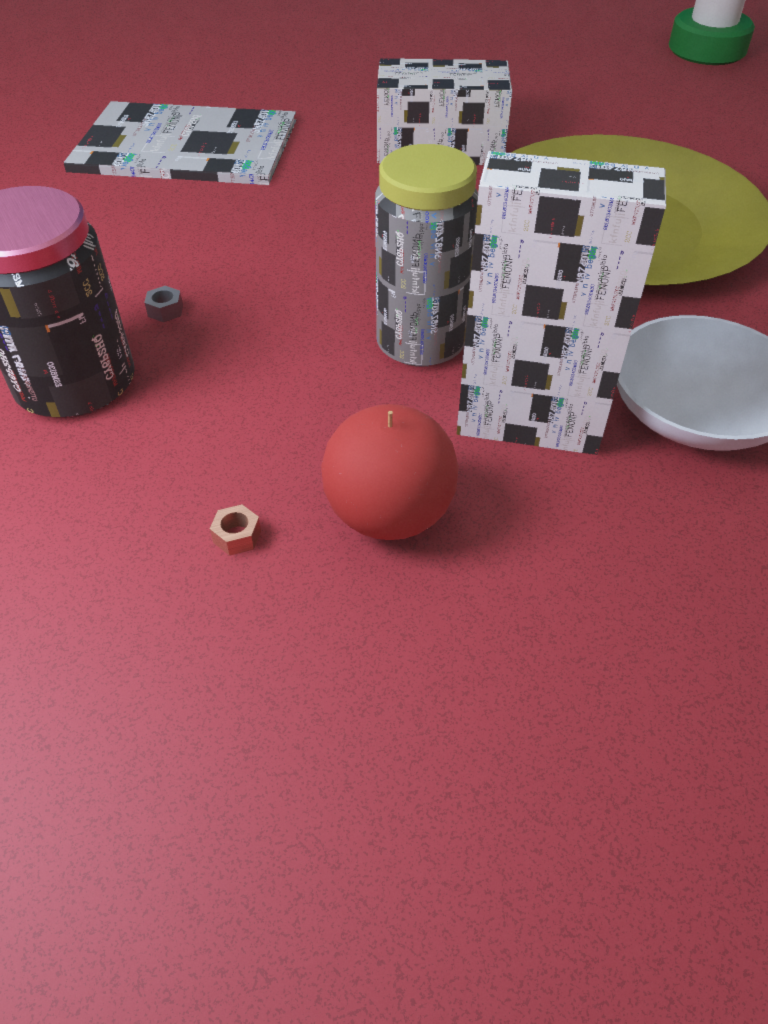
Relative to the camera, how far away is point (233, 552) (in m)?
0.495

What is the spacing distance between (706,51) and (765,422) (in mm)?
624

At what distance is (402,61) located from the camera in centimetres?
79.6

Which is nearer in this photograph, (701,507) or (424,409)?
(701,507)

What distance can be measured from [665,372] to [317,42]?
0.687 metres

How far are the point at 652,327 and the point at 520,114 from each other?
0.414 meters

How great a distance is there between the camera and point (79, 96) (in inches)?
35.89

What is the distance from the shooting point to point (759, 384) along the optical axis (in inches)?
22.86

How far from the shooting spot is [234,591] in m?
0.479

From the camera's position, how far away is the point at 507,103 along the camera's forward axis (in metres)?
0.763

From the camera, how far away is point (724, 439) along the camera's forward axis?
1.686 feet

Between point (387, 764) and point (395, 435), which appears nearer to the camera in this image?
point (387, 764)

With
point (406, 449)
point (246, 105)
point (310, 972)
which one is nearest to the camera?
point (310, 972)

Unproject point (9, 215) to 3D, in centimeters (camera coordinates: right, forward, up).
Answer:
(-22.6, 50.3, 17.9)

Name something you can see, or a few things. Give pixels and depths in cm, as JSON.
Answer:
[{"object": "jar", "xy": [424, 252], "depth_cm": 53.3}, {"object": "bowl", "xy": [698, 381], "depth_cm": 59.4}]

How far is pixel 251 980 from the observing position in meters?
0.349

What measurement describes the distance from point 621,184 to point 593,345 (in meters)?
0.092

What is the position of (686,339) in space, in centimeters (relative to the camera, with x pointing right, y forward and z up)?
(21.9, 60.1, 12.5)
